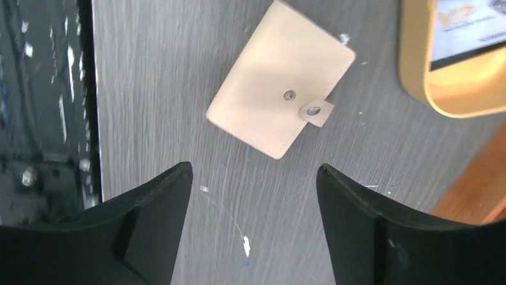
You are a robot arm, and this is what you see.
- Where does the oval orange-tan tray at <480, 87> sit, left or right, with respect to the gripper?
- right
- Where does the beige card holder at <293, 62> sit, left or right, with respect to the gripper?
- right
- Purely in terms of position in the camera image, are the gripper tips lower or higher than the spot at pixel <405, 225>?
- higher
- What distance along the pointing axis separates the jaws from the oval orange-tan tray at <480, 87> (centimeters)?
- 10.3 centimeters
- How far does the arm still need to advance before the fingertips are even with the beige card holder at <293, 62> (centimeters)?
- 9.1 centimeters
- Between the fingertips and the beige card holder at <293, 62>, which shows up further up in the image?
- the beige card holder at <293, 62>
